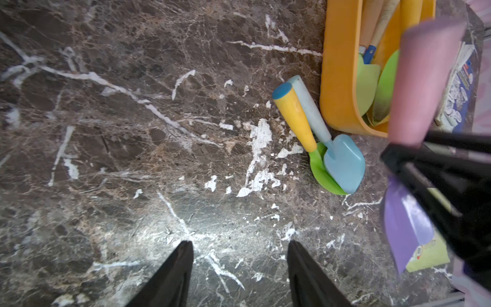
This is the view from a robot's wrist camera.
Input: Would panning the wrist camera slightly left bring the pale blue shovel nearer the image centre?
Output: no
Input: Which is safer from a crop that removes the bottom part of the photo, the pale blue shovel or the yellow handle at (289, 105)?
Output: the yellow handle
